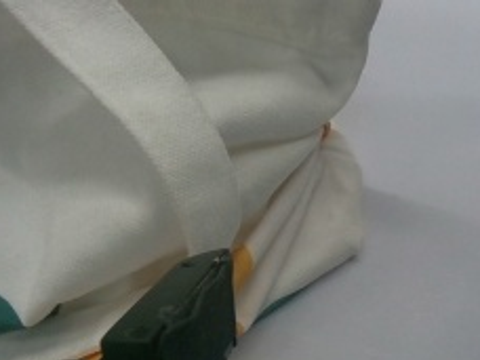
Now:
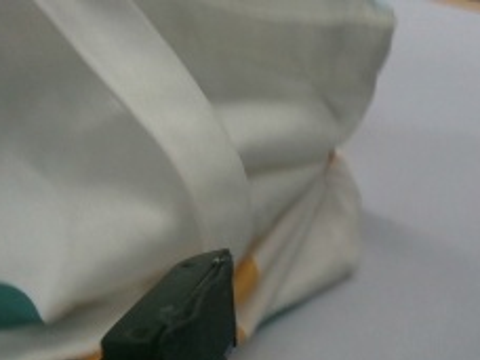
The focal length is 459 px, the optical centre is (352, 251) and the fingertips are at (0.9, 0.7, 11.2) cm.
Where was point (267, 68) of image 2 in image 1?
[247, 35]
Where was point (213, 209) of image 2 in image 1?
[194, 196]
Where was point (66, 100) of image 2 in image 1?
[29, 86]
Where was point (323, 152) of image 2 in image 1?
[315, 125]
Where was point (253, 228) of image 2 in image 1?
[242, 213]
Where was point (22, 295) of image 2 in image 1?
[0, 300]
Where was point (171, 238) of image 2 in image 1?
[150, 231]
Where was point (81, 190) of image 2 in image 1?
[55, 185]
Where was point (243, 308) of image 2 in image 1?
[240, 302]
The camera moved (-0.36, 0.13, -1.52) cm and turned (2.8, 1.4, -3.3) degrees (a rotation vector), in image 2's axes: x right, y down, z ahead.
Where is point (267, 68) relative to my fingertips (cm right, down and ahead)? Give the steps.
Same point in image 1: (247, 35)
Lens distortion: small
With the camera's turn undone = (247, 35) rotated by (-2.8, -1.4, 3.3) degrees = (249, 55)
Parallax in x = 249 - 267 = -18 px
Pixels from centre = 249 - 352 = -103 px
Depth = (focal length * move right - pixels from centre * move ahead) / parallax = (459 * (-0.36) - (-103) * (-1.52)) / (-18) = (-165.24 - 156.56) / (-18) = -321.8 / (-18) = 17.9 cm
Right of the camera = (x - centre x) * depth / focal length = (267 - 352) * 17.9 / 459 = -3.3 cm
Down from the camera = (y - centre y) * depth / focal length = (68 - 251) * 17.9 / 459 = -7.1 cm
Offset = (right, down, depth) - fingertips = (-3.3, -7.1, 17.9) - (0.9, 0.7, 11.2) = (-4.2, -7.8, 6.7) cm
Between the fingers? no
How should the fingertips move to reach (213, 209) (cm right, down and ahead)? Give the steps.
Same point in image 1: (194, 196)
Lens distortion: small
With the camera's turn undone = (194, 196) rotated by (-2.8, -1.4, 3.3) degrees = (185, 209)
Parallax in x = 185 - 213 = -28 px
Pixels from centre = 185 - 352 = -167 px
Depth = (focal length * move right - pixels from centre * move ahead) / parallax = (459 * (-0.36) - (-167) * (-1.52)) / (-28) = (-165.24 - 253.84) / (-28) = -419.08 / (-28) = 15.0 cm
Right of the camera = (x - centre x) * depth / focal length = (213 - 352) * 15.0 / 459 = -4.5 cm
Down from the camera = (y - centre y) * depth / focal length = (209 - 251) * 15.0 / 459 = -1.4 cm
Offset = (right, down, depth) - fingertips = (-4.5, -1.4, 15.0) - (0.9, 0.7, 11.2) = (-5.4, -2.1, 3.8) cm
Between the fingers? no
